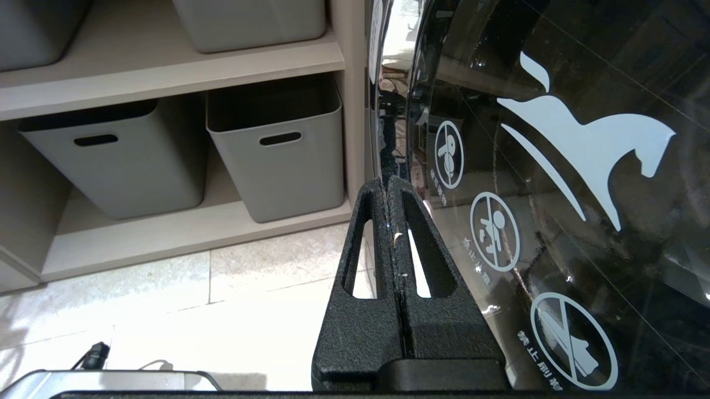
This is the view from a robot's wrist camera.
- checking depth order, the surface at column 492, row 284 or the surface at column 509, row 93 nearer the camera?
- the surface at column 509, row 93
- Tell me the distance between the camera and the surface at column 275, row 17. Say it as you would aloud.
- fifty-nine centimetres
- Which is the more distant of the surface at column 194, row 186 and the surface at column 79, row 36?
- the surface at column 194, row 186
- Need depth of the surface at column 146, row 296 from the camera. Say it as you would aloud.
- eighty-one centimetres
